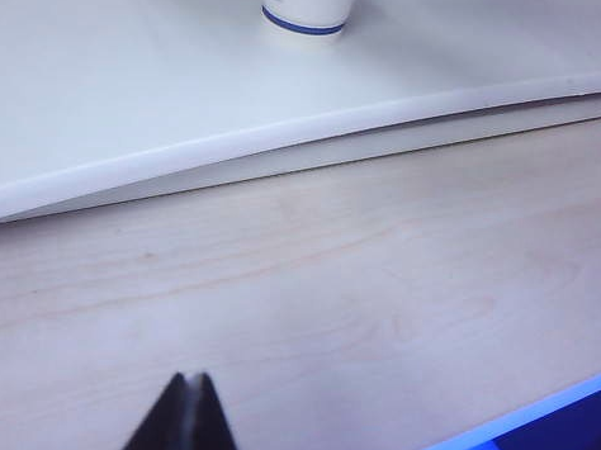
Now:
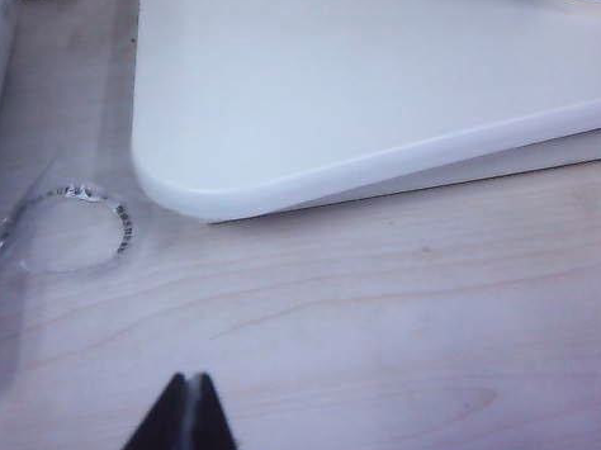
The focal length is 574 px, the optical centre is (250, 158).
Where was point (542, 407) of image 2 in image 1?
[235, 392]
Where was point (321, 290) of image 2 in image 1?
[38, 303]
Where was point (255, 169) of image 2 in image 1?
out of view
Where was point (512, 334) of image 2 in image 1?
[217, 328]
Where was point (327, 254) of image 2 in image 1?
[49, 265]
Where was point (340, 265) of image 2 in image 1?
[61, 276]
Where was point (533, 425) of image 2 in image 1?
[226, 409]
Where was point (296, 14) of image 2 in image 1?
[28, 15]
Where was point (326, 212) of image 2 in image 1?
[52, 221]
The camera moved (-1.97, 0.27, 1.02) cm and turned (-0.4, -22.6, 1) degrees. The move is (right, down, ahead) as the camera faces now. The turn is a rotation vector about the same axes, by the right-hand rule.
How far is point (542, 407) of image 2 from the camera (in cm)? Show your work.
In image 1: (235, 392)
Lens distortion: small
Corrected for the turn = (235, 392) rotated by (0.4, 22.6, -1) degrees = (476, 402)
Disparity in x = 476 - 542 = -66 px
Pixels from centre = 476 - 250 = 226 px
Depth = (focal length · move right - pixels from centre · move ahead) / disparity = (574 · (-1.97) - 226 · 1.02) / (-66) = (-1130.78 - 230.52) / (-66) = -1361.3 / (-66) = 20.6 cm
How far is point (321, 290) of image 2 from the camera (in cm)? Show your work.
In image 1: (38, 303)
Lens distortion: small
Corrected for the turn = (38, 303) rotated by (0.4, 22.6, -1) degrees = (276, 292)
Disparity in x = 276 - 321 = -45 px
Pixels from centre = 276 - 250 = 26 px
Depth = (focal length · move right - pixels from centre · move ahead) / disparity = (574 · (-1.97) - 26 · 1.02) / (-45) = (-1130.78 - 26.52) / (-45) = -1157.3 / (-45) = 25.7 cm
